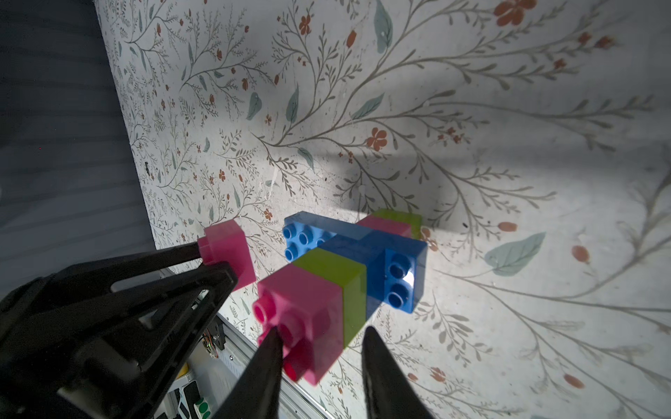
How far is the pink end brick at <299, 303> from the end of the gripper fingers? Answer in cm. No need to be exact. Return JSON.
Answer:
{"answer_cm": 2}
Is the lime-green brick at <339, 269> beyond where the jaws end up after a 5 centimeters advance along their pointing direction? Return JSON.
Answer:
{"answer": false}
